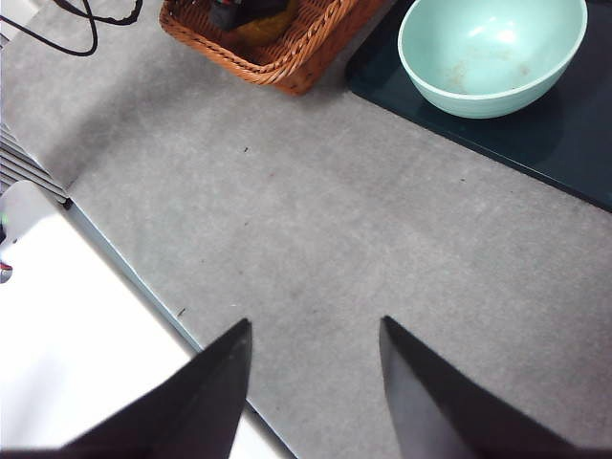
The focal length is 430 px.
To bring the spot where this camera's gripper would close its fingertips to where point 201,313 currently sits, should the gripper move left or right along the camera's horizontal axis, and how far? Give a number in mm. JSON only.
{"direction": "left", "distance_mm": 93}

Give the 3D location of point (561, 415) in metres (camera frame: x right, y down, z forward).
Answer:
(0.143, 0.108, 0.249)

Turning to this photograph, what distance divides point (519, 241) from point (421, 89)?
0.12 metres

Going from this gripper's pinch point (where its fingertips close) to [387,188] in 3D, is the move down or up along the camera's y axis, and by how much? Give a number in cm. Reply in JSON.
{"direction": "up", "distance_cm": 6.1}

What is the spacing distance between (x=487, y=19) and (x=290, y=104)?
0.589ft

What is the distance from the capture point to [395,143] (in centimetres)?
35.5

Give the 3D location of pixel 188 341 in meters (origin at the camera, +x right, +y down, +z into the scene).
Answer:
(-0.102, 0.093, 0.352)

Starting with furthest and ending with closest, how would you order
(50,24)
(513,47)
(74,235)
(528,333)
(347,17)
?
(50,24)
(74,235)
(347,17)
(513,47)
(528,333)

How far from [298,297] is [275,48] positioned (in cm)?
25.5

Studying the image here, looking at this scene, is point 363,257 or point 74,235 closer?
point 363,257

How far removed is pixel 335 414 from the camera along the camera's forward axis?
0.956 ft

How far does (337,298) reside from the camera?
321mm

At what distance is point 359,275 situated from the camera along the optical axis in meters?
0.32

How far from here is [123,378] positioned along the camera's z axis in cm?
35.7

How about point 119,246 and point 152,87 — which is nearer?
point 119,246

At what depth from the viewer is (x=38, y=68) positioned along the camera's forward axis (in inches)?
23.04

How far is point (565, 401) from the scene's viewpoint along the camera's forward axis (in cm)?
25.1

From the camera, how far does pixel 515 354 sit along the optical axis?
0.27 metres

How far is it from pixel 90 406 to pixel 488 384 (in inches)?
12.20

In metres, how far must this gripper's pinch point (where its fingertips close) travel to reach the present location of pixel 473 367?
0.19

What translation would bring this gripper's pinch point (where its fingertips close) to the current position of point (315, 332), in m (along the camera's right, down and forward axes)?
(0.000, 0.047, 0.194)

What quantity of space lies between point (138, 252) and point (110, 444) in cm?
36.0

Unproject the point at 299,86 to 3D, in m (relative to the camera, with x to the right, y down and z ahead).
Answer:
(-0.013, -0.129, 0.393)

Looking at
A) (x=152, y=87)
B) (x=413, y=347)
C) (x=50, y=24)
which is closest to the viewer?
(x=413, y=347)

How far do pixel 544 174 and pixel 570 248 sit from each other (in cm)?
5.4

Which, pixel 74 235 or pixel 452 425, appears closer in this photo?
pixel 452 425

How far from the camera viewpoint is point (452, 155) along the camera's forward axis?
1.098 feet
